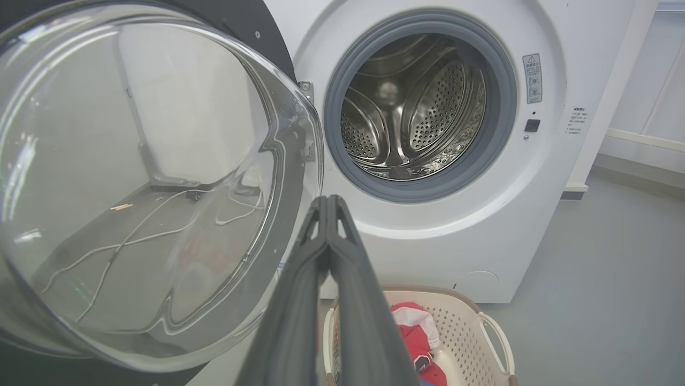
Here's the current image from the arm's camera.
The image puts the surface at x=549, y=107 at a depth of 45 cm.
Measured in 3D, the distance from the surface at x=572, y=241 to the surface at x=549, y=107 is 76 cm.
Looking through the camera, the surface at x=586, y=234 is about 96 cm away.
